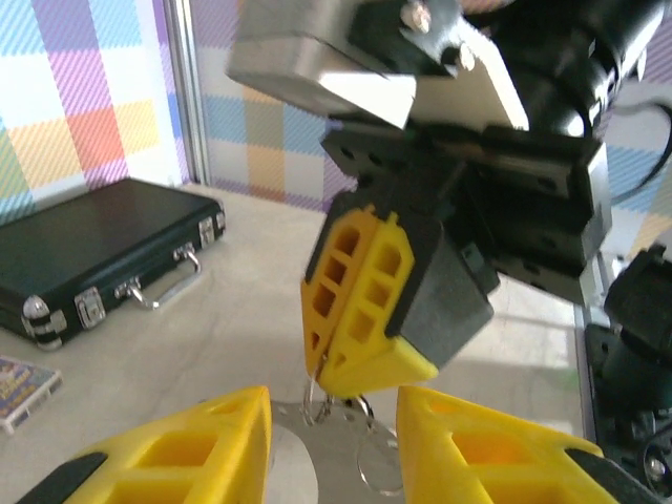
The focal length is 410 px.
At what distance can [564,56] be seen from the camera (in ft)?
0.468

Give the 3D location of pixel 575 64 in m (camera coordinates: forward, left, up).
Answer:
(0.142, -0.086, 0.066)

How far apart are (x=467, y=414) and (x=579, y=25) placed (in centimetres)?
14.6

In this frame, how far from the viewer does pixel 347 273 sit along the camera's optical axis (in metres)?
0.144

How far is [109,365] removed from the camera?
415mm

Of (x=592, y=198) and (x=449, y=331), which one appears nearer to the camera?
(x=592, y=198)

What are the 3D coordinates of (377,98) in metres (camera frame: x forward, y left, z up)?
(0.101, -0.012, 0.038)

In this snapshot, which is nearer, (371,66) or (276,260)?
(371,66)

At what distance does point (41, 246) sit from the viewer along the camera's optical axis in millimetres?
481

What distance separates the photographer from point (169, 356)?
43.0cm

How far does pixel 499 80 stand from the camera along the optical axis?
4.49 inches

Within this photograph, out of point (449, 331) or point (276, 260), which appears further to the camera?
point (276, 260)

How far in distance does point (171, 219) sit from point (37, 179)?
23.5cm

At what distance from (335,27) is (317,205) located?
755mm

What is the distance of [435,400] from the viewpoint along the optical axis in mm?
83

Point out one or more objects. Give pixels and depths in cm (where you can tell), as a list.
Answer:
- keyring (315, 394)
- black case (95, 257): 46.4 cm
- silver key (352, 452)

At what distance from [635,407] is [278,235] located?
49.4 cm

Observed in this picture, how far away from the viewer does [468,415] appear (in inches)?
2.96
